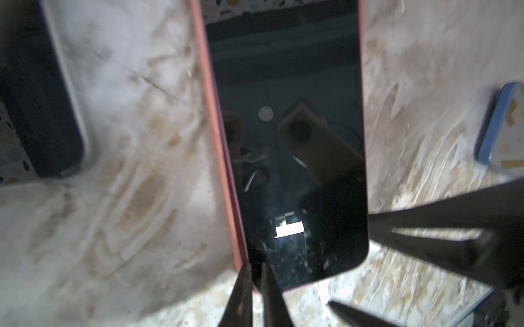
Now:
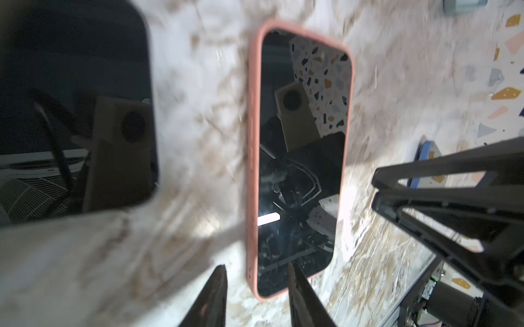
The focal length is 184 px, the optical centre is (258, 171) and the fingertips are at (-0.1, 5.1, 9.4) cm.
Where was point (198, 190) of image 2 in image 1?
[147, 161]
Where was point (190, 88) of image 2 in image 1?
[116, 41]
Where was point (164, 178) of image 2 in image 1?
[102, 149]
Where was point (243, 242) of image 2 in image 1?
[217, 222]
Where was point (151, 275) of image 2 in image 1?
[107, 254]
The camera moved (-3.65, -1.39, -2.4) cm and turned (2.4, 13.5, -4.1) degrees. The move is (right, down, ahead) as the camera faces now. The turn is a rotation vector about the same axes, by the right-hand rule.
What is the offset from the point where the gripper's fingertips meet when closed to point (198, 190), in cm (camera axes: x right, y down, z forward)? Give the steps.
In image 1: (147, 161)
Lens distortion: small
Without the rotation = (147, 161) rotated by (-2.4, -13.5, 4.1) degrees = (78, 156)
Shift in x = 78 - 198 = -120 px
Pixels from centre = 78 - 258 = -180 px
Depth = (focal length · move right - pixels from centre · move ahead) / shift = (184 · (-3.65) - (-180) · (-2.4)) / (-120) = (-671.6 - 432) / (-120) = -1103.6 / (-120) = 9.2 cm
Right of the camera = (x - centre x) · depth / focal length = (198 - 258) · 9.2 / 184 = -3.0 cm
Down from the camera = (y - centre y) · depth / focal length = (190 - 171) · 9.2 / 184 = 0.9 cm
Offset = (right, down, depth) - fingertips = (-3.0, 0.9, 9.2) - (-0.1, 5.1, 9.4) = (-2.9, -4.2, -0.2) cm
Between the fingers? no
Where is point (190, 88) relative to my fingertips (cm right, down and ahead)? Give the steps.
In image 1: (116, 41)
Lens distortion: small
Without the rotation = (116, 41) rotated by (-2.4, -13.5, 4.1) degrees = (50, 9)
Shift in x = 50 - 190 = -140 px
Pixels from centre = 50 - 258 = -208 px
Depth = (focal length · move right - pixels from centre · move ahead) / shift = (184 · (-3.65) - (-208) · (-2.4)) / (-140) = (-671.6 - 499.2) / (-140) = -1170.8 / (-140) = 8.4 cm
Right of the camera ≈ -3.1 cm
Down from the camera ≈ -3.5 cm
Offset = (right, down, depth) - fingertips = (-3.1, -3.5, 8.4) - (-0.1, 5.1, 9.4) = (-3.0, -8.6, -1.0) cm
Between the fingers? no
